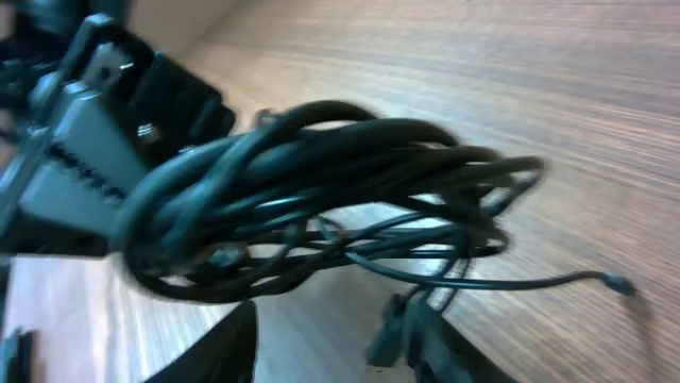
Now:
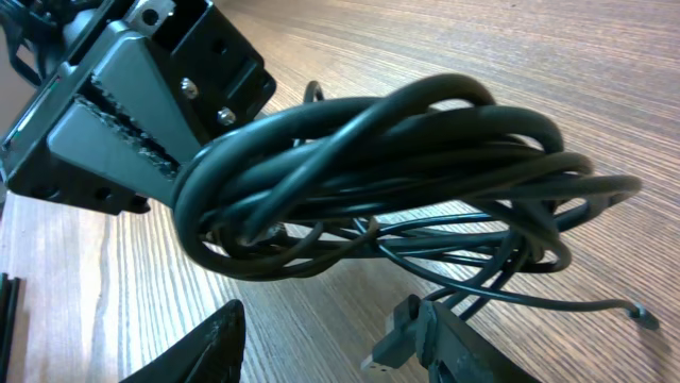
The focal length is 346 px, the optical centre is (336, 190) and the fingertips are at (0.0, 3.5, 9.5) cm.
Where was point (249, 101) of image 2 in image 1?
[211, 136]
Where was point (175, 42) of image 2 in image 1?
[131, 92]
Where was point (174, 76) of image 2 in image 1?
[131, 125]
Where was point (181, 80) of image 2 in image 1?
[137, 128]
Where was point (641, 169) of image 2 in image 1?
[605, 142]
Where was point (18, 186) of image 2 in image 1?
[3, 245]
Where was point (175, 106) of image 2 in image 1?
[134, 153]
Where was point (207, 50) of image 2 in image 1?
[163, 95]
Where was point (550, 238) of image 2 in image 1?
[483, 223]
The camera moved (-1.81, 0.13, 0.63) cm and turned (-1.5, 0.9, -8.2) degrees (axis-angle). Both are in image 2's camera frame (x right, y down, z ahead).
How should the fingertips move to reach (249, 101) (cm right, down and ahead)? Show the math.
In image 1: (211, 136)
Lens distortion: small
Corrected for the turn = (211, 136) rotated by (1.5, -0.9, 8.2) degrees = (214, 108)
Shift in x = 214 - 249 = -35 px
Pixels from centre = 214 - 336 = -122 px
Depth = (focal length * move right - pixels from centre * move ahead) / shift = (346 * (-1.81) - (-122) * 0.63) / (-35) = (-626.26 - (-76.86)) / (-35) = -549.4 / (-35) = 15.7 cm
Right of the camera = (x - centre x) * depth / focal length = (249 - 336) * 15.7 / 346 = -3.9 cm
Down from the camera = (y - centre y) * depth / focal length = (101 - 190) * 15.7 / 346 = -4.0 cm
Offset = (right, down, depth) - fingertips = (-3.9, -4.0, 15.7) - (0.0, 3.5, 9.5) = (-3.9, -7.5, 6.2) cm
Between the fingers? no
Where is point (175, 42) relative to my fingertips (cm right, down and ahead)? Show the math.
In image 1: (131, 92)
Lens distortion: small
Corrected for the turn = (131, 92) rotated by (1.5, -0.9, 8.2) degrees = (139, 52)
Shift in x = 139 - 175 = -36 px
Pixels from centre = 139 - 336 = -197 px
Depth = (focal length * move right - pixels from centre * move ahead) / shift = (346 * (-1.81) - (-197) * 0.63) / (-36) = (-626.26 - (-124.11)) / (-36) = -502.15 / (-36) = 13.9 cm
Right of the camera = (x - centre x) * depth / focal length = (175 - 336) * 13.9 / 346 = -6.5 cm
Down from the camera = (y - centre y) * depth / focal length = (42 - 190) * 13.9 / 346 = -5.9 cm
Offset = (right, down, depth) - fingertips = (-6.5, -5.9, 13.9) - (0.0, 3.5, 9.5) = (-6.5, -9.4, 4.4) cm
Between the fingers? no
